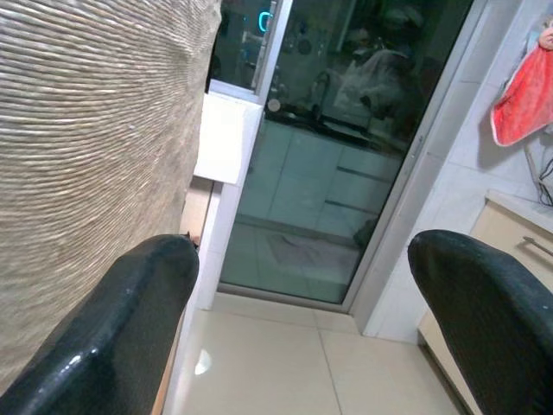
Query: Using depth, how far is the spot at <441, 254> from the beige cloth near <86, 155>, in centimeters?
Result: 11 cm
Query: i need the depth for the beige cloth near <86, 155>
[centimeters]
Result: 11 cm
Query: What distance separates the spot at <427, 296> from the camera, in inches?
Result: 4 in
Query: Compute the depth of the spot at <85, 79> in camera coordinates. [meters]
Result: 0.10 m
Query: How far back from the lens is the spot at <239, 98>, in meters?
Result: 1.03 m
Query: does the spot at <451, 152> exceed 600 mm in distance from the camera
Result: yes
